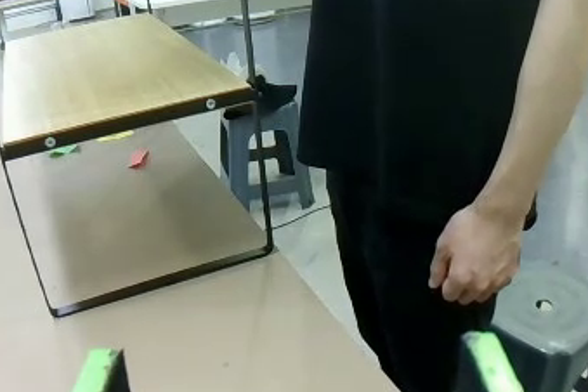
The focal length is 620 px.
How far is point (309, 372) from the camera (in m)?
0.437
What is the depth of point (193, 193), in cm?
70.0
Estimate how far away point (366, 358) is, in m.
0.443
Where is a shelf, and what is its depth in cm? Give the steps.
Location: (106, 75)
Edges: (2, 102), (206, 55)
Apparent span = sqrt((206 - 2)**2 + (102 - 55)**2) = 209 px
Actual span ~ 20.2 cm
Depth = focal length * actual span / apparent span = 620 * 20.2 / 209 = 59.9 cm
